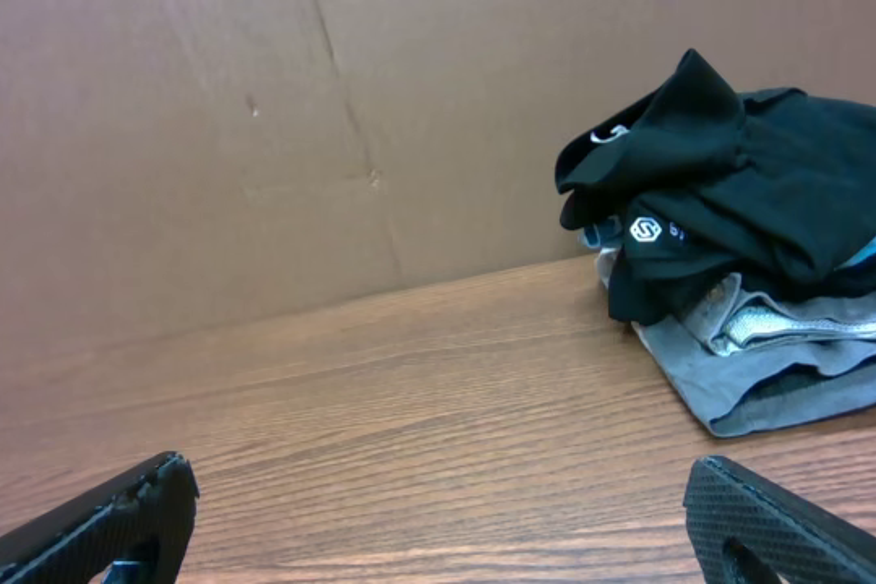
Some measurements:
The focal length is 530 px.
Input: Give me the depth of the dark cloth at (756,179). (in mm) Just the number.
Output: 342
Input: On which side, left or right, of the fingers is the grey garment at (771,388)?
Output: right
Input: The gripper needs to line up with the dark cloth at (756,179); what side-to-side move does that take? (in mm)
Output: right: 206
Input: Teleop check — nudging the hand 90 mm forward, would it still be short of the grey garment at (771,388)? True or false?
Output: True.
